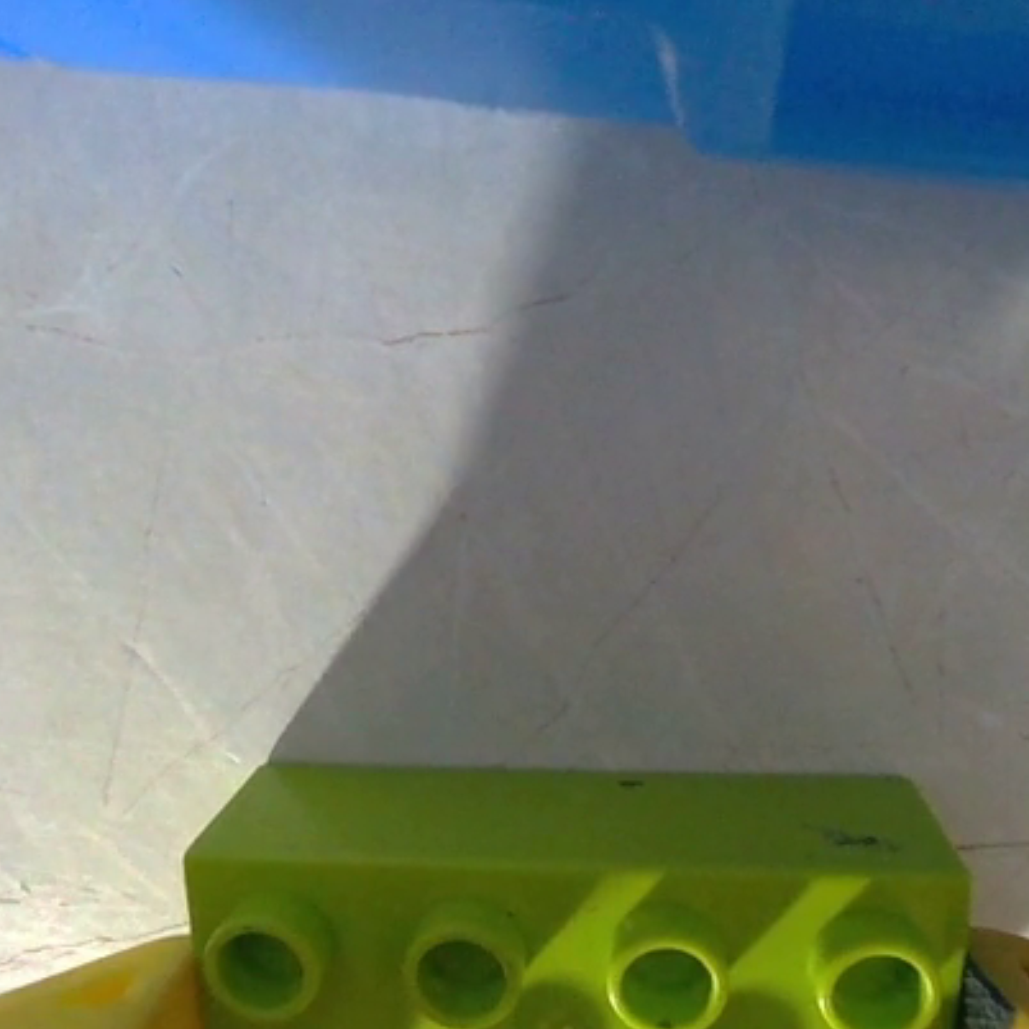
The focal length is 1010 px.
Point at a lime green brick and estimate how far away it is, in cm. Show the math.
Location: (656, 986)
Endpoints: (202, 976), (952, 996)
Size in the image = √((952 − 202)² + (996 − 976)²) = 750 px
Actual size ≈ 5.9 cm
Depth = focal length × actual size / size in the image = 1010 × 5.9 / 750 = 7.9 cm
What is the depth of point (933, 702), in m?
0.094
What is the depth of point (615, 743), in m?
0.097
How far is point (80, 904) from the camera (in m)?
0.105
